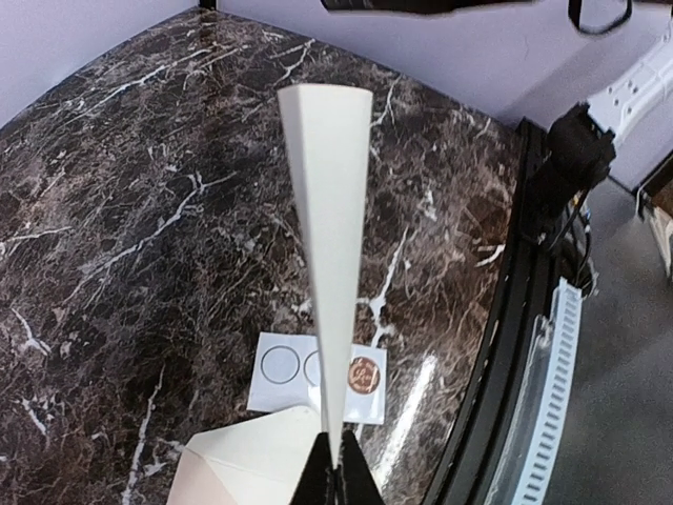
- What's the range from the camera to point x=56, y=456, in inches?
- 8.1 inches
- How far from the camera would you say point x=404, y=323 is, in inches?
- 12.8 inches
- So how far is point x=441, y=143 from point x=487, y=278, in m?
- 0.209 meters
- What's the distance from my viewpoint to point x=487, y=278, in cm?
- 36.8 centimeters
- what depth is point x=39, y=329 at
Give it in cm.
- 25.5 centimeters
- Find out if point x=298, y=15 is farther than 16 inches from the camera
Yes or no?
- yes
